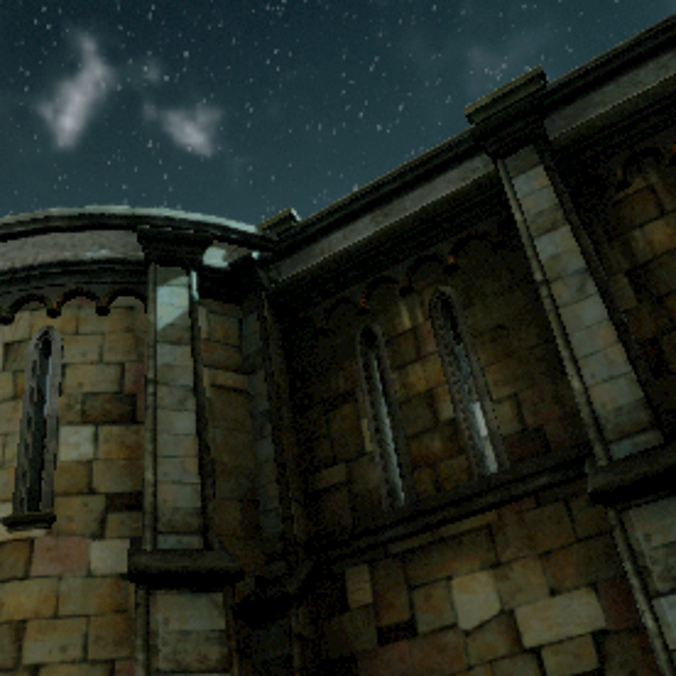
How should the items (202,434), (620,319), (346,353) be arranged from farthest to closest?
1. (346,353)
2. (202,434)
3. (620,319)

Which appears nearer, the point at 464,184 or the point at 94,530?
the point at 94,530

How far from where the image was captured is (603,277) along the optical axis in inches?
303

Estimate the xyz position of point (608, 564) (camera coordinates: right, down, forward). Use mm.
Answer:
(2259, 1936, 6561)

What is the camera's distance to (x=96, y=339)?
9.13 metres

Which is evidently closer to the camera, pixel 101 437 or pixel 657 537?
pixel 657 537

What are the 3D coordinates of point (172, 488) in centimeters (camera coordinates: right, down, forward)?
(-168, 155, 768)

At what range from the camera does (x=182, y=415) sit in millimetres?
8296

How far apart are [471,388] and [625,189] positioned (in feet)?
15.1

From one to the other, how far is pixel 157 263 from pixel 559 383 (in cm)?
488

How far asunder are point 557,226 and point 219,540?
4.67m

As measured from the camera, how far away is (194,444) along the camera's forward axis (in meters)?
8.10

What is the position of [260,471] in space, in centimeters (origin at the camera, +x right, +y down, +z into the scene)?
(-87, 152, 853)

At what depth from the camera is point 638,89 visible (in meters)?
9.19

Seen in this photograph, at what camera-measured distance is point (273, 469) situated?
8472mm

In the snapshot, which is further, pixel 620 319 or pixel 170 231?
pixel 170 231

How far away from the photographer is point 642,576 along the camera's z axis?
5828 millimetres

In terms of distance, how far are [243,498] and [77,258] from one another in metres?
3.66

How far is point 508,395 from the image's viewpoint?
8.06 metres

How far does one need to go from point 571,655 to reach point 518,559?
98 cm

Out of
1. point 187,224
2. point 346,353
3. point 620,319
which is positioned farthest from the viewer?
point 187,224

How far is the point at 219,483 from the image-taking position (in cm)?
823

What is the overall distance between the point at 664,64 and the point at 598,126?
3.47ft
